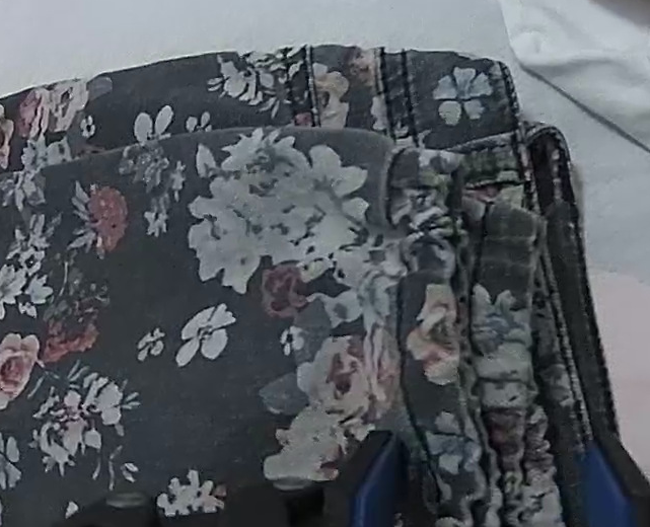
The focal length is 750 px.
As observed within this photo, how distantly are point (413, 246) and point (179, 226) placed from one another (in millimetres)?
71

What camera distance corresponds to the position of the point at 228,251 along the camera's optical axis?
7.01 inches

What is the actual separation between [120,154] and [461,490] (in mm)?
135

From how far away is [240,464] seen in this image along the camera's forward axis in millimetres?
155

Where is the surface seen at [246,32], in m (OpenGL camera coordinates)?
(-0.031, 0.082, -0.267)

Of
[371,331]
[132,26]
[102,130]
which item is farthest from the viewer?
[132,26]

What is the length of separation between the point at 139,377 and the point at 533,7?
0.528ft

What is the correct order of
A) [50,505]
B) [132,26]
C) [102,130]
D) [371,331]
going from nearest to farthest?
[371,331] < [50,505] < [102,130] < [132,26]

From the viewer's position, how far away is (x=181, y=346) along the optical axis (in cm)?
17.7

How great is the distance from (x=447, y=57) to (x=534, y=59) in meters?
0.04

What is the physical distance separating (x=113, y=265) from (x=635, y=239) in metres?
0.14

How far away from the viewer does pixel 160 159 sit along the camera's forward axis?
20.4 centimetres

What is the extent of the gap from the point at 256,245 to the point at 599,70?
11.3cm

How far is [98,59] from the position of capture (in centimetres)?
28.6

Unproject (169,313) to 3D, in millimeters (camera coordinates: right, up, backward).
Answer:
(-39, -12, -185)

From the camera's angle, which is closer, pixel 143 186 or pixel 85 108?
pixel 143 186

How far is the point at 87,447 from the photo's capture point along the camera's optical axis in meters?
0.17

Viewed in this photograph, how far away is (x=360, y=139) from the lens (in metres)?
0.16

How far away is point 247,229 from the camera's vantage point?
175 millimetres

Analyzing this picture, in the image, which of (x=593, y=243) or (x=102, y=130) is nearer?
(x=593, y=243)

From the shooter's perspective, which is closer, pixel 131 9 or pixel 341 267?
pixel 341 267

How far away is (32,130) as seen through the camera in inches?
9.47

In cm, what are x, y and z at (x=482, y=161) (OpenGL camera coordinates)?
(3.7, 2.5, -17.9)
